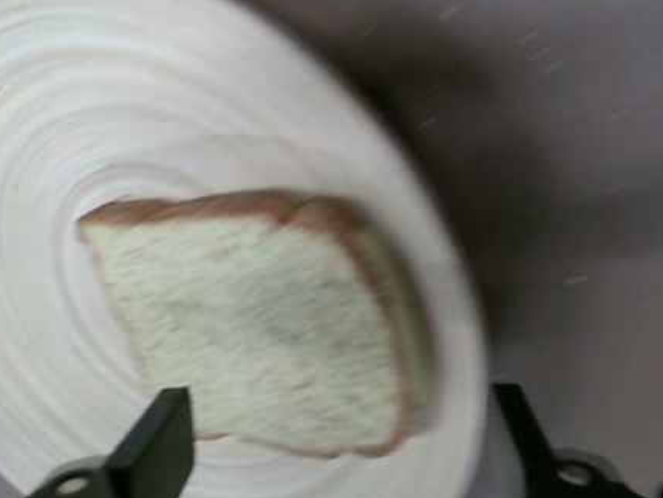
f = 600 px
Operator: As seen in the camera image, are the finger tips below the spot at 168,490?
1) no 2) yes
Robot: 1
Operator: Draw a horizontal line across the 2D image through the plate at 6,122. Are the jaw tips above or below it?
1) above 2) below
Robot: 2
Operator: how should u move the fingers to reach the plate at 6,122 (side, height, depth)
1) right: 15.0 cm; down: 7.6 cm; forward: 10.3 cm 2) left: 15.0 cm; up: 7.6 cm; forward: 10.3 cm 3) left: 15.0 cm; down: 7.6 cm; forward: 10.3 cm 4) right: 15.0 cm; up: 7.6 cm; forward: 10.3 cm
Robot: 2
